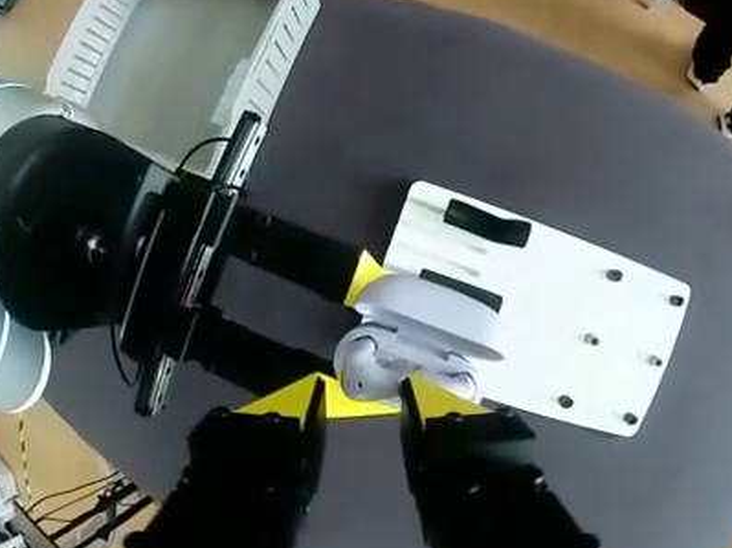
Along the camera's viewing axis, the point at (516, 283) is 31.0 centimetres out.
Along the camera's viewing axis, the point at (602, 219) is 29.9 centimetres out.
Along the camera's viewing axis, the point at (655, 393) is 29.1 centimetres out.
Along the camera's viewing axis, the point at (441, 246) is 31.9 centimetres out.
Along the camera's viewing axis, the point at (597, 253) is 29.6 centimetres out.
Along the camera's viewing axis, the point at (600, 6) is 92.3 centimetres out.
